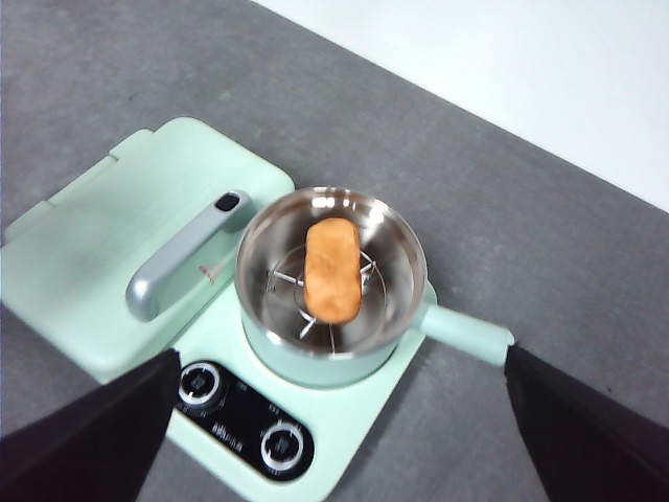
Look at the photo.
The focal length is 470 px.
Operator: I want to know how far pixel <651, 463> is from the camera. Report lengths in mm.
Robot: 72
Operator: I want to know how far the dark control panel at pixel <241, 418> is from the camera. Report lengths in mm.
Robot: 389
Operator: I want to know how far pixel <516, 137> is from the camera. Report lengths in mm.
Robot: 688
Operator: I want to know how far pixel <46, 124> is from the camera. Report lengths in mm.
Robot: 599
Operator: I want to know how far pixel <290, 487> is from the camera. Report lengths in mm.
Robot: 368
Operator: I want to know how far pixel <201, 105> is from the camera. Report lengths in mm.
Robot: 650
